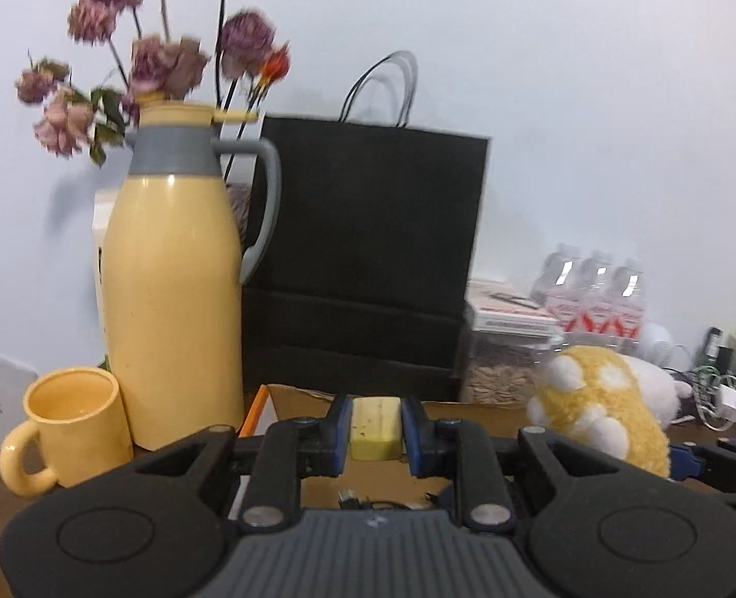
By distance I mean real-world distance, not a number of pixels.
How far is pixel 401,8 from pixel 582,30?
283 mm
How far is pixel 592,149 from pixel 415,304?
367 mm
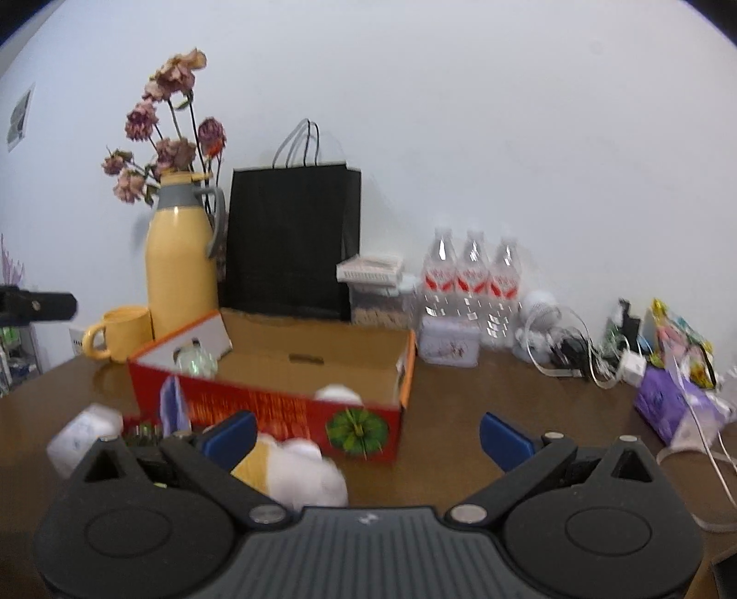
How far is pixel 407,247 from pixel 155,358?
502 mm
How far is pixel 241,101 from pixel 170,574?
881 mm
